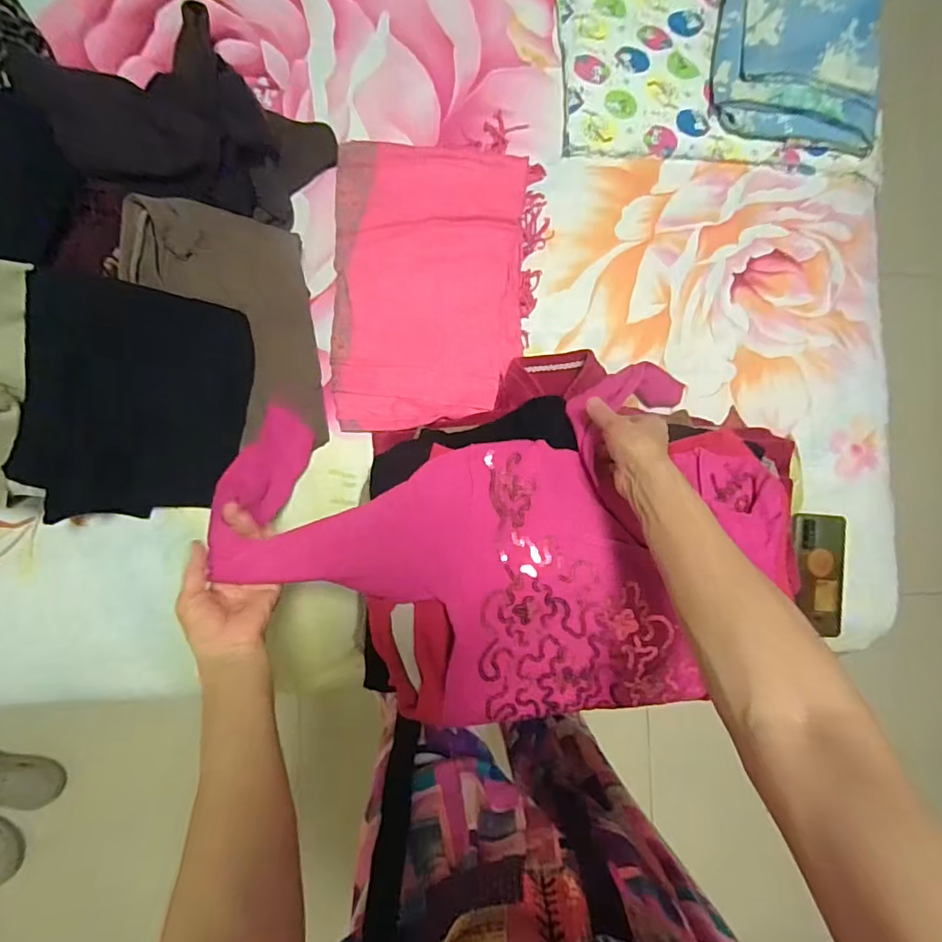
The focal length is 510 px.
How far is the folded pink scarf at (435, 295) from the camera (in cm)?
63.8
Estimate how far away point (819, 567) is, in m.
0.664
